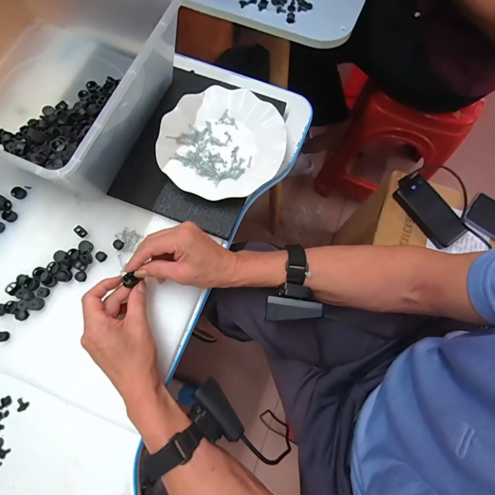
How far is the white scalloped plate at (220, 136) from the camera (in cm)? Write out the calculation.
Edge pixels: (155, 143), (286, 143)
Actual size ≈ 19.6 cm
Size in pixels = 286 − 155 = 131 px
Focal length ≈ 300 px
Distance from the camera = focal length × actual size / size in pixels = 300 × 19.6 / 131 = 44.9 cm
